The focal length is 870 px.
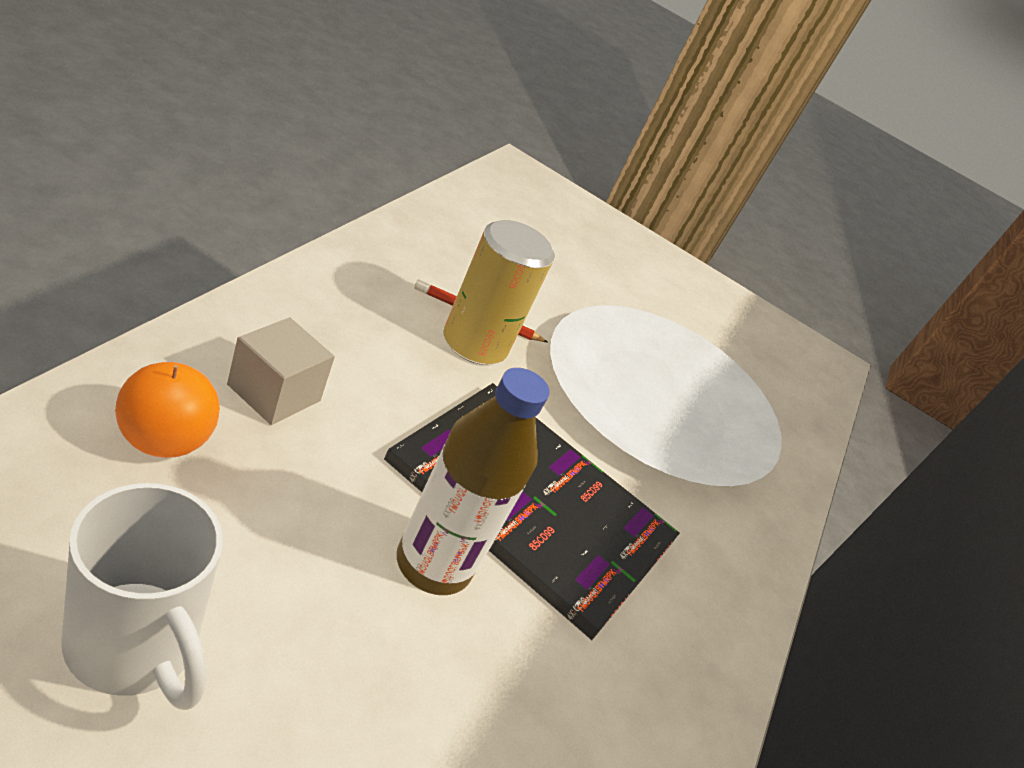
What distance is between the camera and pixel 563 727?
55.8 cm

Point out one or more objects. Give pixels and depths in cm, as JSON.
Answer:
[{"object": "mug", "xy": [140, 559], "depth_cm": 50.3}, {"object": "book", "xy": [559, 523], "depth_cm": 67.3}]

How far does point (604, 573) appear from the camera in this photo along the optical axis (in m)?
0.652

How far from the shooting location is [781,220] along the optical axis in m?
3.075

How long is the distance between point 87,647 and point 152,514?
0.074 metres

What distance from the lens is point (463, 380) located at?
30.62 inches

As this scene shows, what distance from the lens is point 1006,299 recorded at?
217.9 centimetres

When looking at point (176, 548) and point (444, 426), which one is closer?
point (176, 548)

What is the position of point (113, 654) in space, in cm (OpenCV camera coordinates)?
(-20.5, 13.9, 44.6)

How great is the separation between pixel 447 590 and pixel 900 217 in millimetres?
3528

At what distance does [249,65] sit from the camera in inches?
96.26

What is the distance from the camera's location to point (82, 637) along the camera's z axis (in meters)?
0.444

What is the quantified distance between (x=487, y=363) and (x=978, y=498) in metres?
0.529

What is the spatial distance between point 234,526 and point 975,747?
21.45 inches

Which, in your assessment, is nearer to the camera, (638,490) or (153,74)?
(638,490)

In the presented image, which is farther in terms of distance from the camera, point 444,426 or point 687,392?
point 687,392

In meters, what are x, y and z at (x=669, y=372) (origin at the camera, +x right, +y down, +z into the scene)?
(0.165, -0.012, 0.905)

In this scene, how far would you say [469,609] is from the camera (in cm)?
59.8
